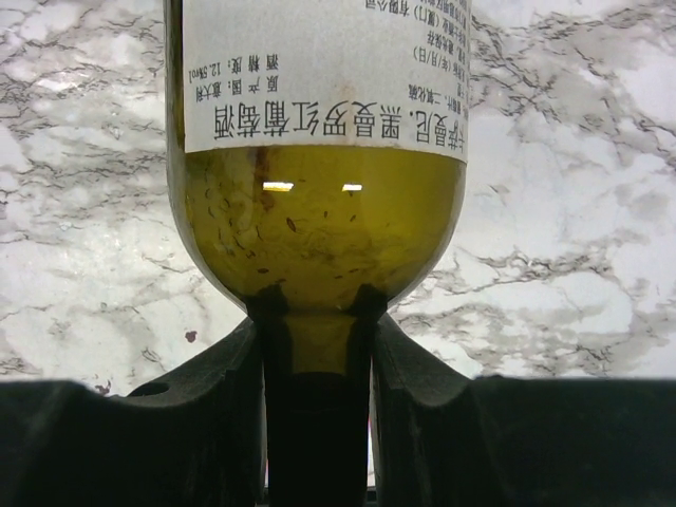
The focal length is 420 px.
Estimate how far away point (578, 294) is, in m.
0.306
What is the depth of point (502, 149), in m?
0.267
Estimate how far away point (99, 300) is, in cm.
27.5
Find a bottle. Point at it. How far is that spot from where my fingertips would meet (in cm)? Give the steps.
Where the fingertips would meet: at (324, 310), depth ≈ 14.9 cm
Bottle: at (318, 113), depth ≈ 9.0 cm
Forward = object depth - fingertip depth = 9.0 - 14.9 = -5.9 cm
Right of the fingertips ≈ 0.1 cm
Down from the fingertips ≈ -5.1 cm
Total distance = sqrt(forward^2 + right^2 + down^2) = sqrt((-5.9)^2 + 0.1^2 + (-5.1)^2) = 7.8 cm
